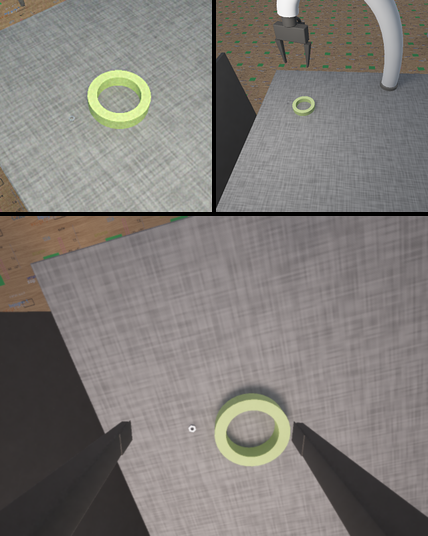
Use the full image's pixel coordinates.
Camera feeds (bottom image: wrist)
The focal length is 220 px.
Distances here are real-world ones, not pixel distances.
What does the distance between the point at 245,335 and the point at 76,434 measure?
0.644 meters

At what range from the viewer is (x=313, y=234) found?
0.271m

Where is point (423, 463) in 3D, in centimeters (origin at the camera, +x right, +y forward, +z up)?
(33.8, 36.3, -14.2)

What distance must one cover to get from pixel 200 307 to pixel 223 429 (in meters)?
0.172

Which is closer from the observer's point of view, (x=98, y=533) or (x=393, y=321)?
(x=393, y=321)

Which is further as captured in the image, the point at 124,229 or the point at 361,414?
the point at 124,229

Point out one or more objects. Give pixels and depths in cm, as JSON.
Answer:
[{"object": "nut", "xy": [192, 429], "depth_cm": 34.4}]

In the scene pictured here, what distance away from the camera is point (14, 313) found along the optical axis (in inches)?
22.68

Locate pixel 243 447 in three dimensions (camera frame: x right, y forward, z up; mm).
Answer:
(46, 354, -112)

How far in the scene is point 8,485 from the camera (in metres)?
0.465

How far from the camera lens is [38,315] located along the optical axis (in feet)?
2.139

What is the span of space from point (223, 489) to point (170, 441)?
125mm

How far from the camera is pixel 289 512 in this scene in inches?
15.44

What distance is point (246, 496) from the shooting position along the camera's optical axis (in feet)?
1.255

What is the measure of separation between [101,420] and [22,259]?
125.6 centimetres

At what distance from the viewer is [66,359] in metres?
0.721

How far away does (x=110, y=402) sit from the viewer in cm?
33.4

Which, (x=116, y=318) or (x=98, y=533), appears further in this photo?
(x=98, y=533)
